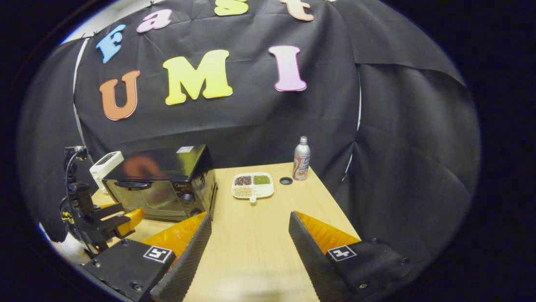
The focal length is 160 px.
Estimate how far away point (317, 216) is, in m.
0.41
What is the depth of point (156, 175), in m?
0.35
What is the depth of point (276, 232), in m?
0.38
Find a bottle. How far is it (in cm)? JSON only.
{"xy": [303, 151], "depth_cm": 53.8}
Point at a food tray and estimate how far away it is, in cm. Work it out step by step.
Pixel: (249, 191)
Opposite edges: (231, 187), (273, 187)
Size in the image = 273 - 231 = 42 px
Actual size: about 15.8 cm
Distance = focal length * actual size / size in the image = 160 * 15.8 / 42 = 60.2 cm
